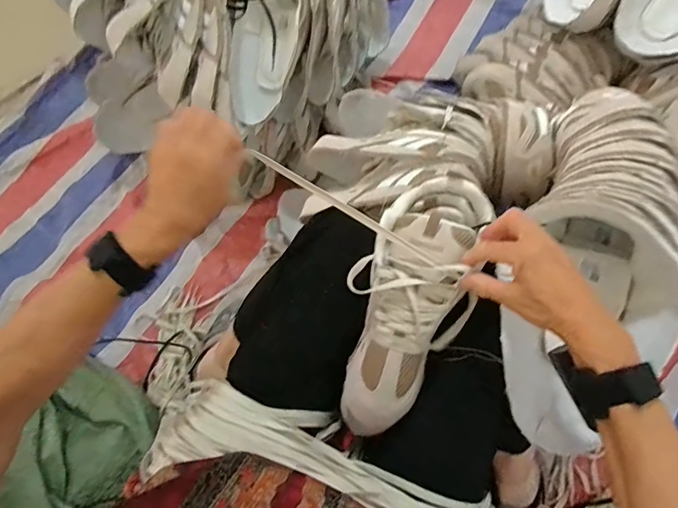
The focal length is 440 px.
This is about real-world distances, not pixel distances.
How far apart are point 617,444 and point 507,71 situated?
26.34 inches

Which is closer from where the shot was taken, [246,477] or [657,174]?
[246,477]

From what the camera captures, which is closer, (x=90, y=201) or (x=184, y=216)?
(x=184, y=216)

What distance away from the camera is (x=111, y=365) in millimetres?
769

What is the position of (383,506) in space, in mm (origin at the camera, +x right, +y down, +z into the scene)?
(41, 228, 395)

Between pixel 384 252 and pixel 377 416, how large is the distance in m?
0.161

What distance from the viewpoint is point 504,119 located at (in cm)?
58.8

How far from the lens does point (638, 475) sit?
0.285 metres

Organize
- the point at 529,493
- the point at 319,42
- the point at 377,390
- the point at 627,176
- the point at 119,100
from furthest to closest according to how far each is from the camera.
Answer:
the point at 119,100
the point at 319,42
the point at 529,493
the point at 627,176
the point at 377,390

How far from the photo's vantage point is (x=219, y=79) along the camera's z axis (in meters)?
0.655

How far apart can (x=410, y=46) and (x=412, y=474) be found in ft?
2.722

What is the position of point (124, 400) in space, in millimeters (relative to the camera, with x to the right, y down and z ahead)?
(-358, 244, 733)

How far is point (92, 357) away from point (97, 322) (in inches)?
19.30

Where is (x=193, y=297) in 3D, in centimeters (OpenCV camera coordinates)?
(-26.7, 8.0, 80.9)

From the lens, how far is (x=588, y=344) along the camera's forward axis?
12.56 inches

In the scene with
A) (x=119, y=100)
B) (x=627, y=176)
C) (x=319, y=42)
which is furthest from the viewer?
(x=119, y=100)

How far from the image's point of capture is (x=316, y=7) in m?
0.674

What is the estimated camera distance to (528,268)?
13.78 inches

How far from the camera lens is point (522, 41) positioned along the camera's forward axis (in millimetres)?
862

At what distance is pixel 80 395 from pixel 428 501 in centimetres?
60.7

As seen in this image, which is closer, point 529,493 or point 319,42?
point 529,493

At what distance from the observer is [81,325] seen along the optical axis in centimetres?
34.6

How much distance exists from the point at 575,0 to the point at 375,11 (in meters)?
0.361
